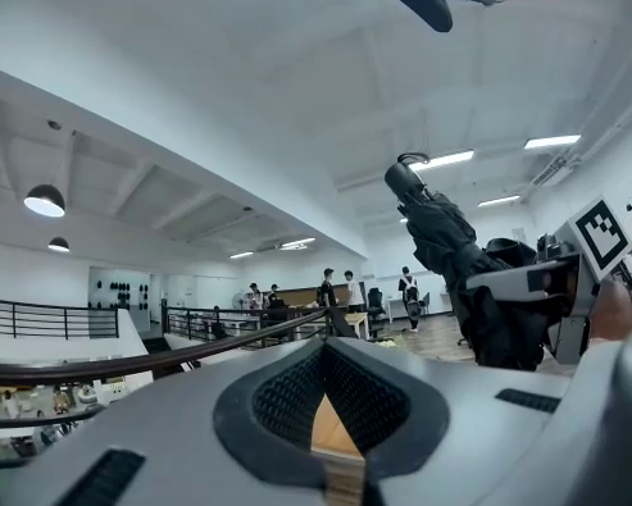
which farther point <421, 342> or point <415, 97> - Point <421, 342>.
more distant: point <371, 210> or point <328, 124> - Point <371, 210>.
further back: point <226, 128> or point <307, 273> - Point <307, 273>.
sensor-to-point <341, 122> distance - 2.72m.
